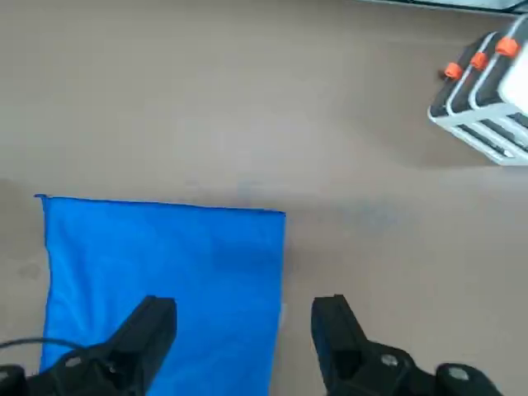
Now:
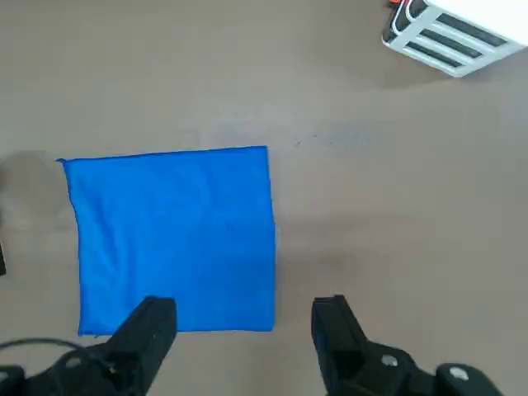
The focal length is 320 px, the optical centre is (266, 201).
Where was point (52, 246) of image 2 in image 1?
[15, 292]
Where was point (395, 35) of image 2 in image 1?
[447, 114]
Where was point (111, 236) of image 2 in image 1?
[89, 290]
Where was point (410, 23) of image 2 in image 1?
[471, 109]
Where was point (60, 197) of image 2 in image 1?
[33, 237]
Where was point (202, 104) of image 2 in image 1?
[218, 154]
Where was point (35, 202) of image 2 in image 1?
[1, 239]
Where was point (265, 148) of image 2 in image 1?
[283, 214]
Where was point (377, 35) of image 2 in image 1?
[424, 106]
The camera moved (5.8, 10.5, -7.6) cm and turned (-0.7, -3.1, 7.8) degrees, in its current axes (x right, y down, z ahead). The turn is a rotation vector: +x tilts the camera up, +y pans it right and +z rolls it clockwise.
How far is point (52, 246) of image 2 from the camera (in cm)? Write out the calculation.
Same point in image 1: (15, 292)
Lens distortion: small
Without the rotation = (15, 292) rotated by (0.7, 3.1, -7.8) degrees = (56, 315)
Parallax in y = 315 − 246 = 69 px
Pixels from centre = 315 − 201 = 114 px
Depth = (focal length × move down − pixels from centre × move ahead) ÷ parallax = (320 × 10.5 − 114 × (-7.6)) ÷ 69 = (3360 − (-866.4)) ÷ 69 = 4226.4 ÷ 69 = 61.3 cm
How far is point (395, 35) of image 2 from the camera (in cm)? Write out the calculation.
Same point in image 1: (447, 114)
Lens distortion: small
Without the rotation = (447, 114) rotated by (0.7, 3.1, -7.8) degrees = (457, 81)
Parallax in x = 457 − 395 = 62 px
Pixels from centre = 457 − 266 = 191 px
Depth = (focal length × move right − pixels from centre × move ahead) ÷ parallax = (320 × 5.8 − 191 × (-7.6)) ÷ 62 = (1856 − (-1451.6)) ÷ 62 = 3307.6 ÷ 62 = 53.3 cm
